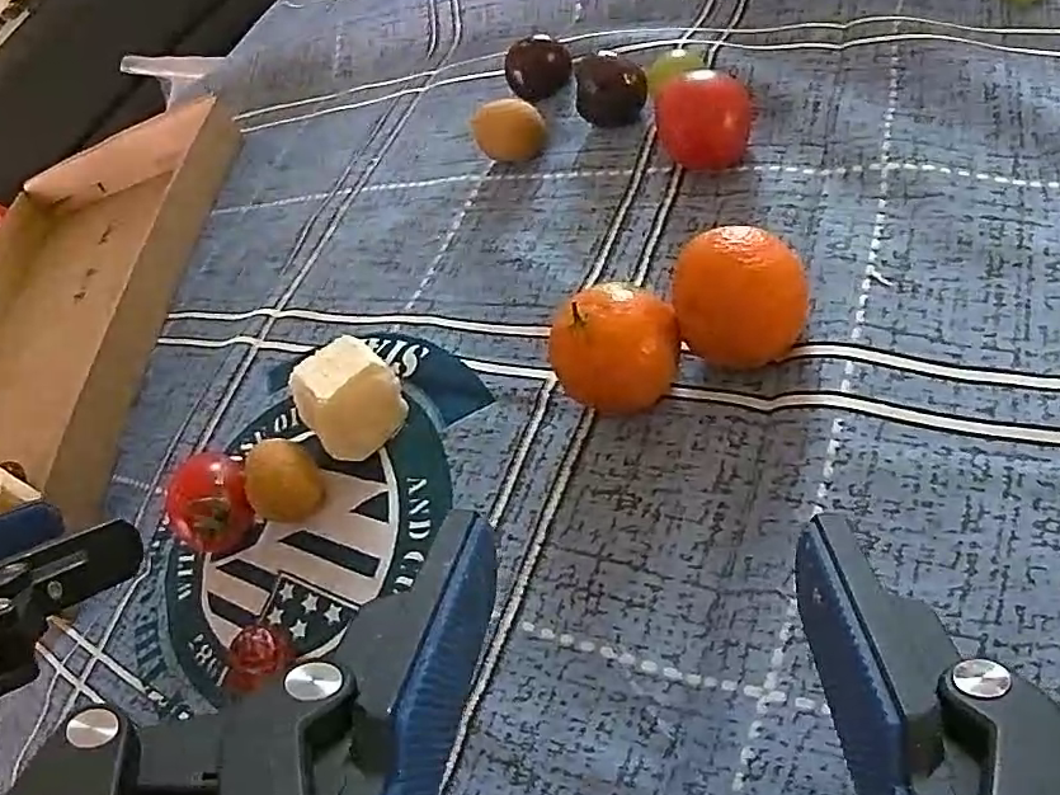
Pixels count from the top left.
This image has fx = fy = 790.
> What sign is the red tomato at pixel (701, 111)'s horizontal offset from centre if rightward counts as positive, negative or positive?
positive
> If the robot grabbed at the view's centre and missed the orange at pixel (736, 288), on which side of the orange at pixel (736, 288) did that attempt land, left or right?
left
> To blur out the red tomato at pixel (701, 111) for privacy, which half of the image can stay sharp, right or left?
left
